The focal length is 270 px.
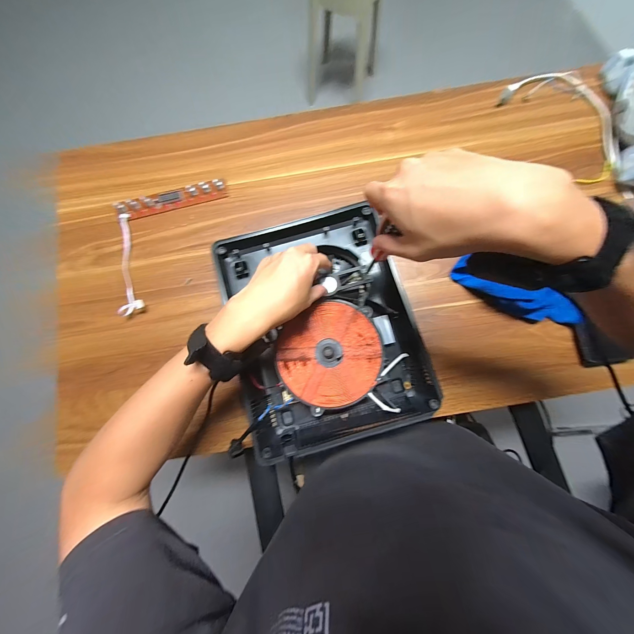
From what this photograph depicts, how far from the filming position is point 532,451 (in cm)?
49.6

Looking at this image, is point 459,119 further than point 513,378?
Yes

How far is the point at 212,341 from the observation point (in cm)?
27.7

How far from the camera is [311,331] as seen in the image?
408 millimetres

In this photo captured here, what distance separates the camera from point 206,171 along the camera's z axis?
1.758ft

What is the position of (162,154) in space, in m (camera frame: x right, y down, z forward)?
(-0.299, -0.313, 0.519)

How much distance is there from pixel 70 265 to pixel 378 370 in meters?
0.573

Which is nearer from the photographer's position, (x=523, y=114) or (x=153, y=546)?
(x=153, y=546)

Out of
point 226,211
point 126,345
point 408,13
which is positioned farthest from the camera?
point 408,13

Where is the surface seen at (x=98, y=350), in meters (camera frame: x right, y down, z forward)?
(-0.368, 0.056, 0.451)

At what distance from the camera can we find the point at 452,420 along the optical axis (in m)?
0.498

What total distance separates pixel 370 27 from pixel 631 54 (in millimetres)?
1160

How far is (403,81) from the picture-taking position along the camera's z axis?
58.06 inches

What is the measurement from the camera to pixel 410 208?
209 millimetres

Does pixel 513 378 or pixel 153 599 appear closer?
pixel 153 599

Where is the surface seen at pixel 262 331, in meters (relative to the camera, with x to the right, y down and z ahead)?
(-0.060, 0.016, 0.293)

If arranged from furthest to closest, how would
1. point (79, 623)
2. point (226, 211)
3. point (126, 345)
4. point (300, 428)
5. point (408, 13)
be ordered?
point (408, 13), point (226, 211), point (126, 345), point (300, 428), point (79, 623)

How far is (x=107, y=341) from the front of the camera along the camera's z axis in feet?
1.492

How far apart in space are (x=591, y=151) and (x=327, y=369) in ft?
2.173

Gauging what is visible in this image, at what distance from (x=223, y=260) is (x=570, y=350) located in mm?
584

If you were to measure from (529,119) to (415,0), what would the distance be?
1.313 m

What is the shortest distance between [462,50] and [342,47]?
0.596 metres

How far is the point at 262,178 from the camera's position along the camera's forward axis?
52.0 centimetres
